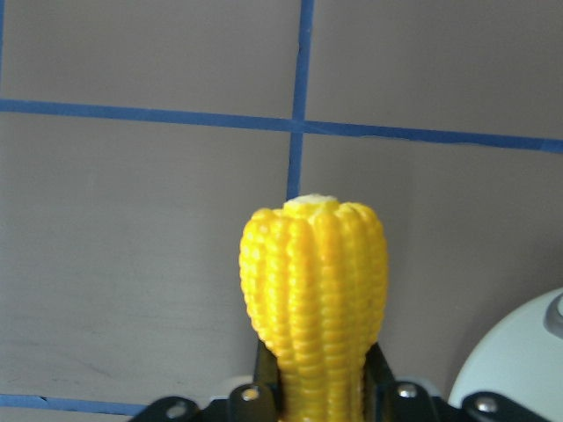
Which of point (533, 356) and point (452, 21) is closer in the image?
point (533, 356)

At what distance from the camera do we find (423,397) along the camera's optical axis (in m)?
0.110

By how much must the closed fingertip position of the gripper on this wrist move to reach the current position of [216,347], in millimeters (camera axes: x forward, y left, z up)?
(168, 67, -53)

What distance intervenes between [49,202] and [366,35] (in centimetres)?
28.1

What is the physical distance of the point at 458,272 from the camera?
12.78 inches

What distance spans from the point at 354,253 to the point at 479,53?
0.268 meters

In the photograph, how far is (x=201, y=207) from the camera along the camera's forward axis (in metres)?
0.322

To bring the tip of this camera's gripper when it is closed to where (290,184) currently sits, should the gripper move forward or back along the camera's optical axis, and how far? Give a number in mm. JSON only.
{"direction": "forward", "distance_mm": 160}

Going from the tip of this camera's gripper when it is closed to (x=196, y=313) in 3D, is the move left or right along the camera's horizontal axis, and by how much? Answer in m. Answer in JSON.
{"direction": "left", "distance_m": 0.083}

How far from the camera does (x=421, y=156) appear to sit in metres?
0.319

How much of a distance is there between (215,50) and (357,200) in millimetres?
161

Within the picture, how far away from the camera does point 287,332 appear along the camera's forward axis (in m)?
0.123

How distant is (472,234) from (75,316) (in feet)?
1.066

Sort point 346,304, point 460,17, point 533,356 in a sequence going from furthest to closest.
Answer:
point 460,17
point 533,356
point 346,304

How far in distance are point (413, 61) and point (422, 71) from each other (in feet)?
0.035

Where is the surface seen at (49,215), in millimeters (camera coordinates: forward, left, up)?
(323, 187, -4)

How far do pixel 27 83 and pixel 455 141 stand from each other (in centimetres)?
33.7

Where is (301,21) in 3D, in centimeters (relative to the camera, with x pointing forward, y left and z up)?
(31.3, -1.2, 14.5)

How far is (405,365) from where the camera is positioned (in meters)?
0.329

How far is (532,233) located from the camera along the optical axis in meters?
0.323

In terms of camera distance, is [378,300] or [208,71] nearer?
[378,300]

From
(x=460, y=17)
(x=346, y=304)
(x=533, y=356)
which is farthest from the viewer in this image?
(x=460, y=17)

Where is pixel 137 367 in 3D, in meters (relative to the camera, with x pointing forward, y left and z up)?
(0.330, 0.120, -0.127)

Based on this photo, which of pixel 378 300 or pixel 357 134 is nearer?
pixel 378 300

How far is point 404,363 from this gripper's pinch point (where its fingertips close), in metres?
0.199

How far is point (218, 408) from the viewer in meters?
0.113

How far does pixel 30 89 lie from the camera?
0.316 metres
